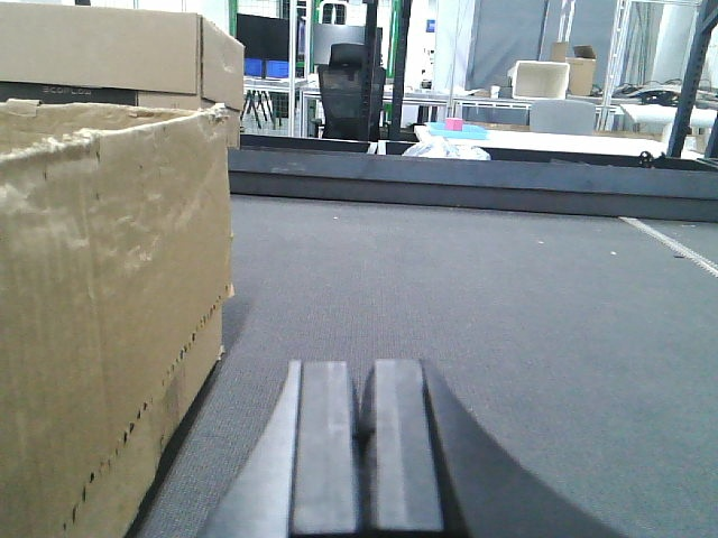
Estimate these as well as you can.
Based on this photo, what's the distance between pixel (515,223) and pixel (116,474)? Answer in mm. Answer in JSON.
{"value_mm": 744}

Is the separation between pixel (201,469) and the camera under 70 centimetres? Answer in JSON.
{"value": true}

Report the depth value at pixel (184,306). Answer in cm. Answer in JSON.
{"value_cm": 33.6}

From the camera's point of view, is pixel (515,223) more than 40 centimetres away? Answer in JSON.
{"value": true}

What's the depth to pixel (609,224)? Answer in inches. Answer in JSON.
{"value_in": 35.5}

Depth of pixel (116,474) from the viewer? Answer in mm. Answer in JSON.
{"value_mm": 251}

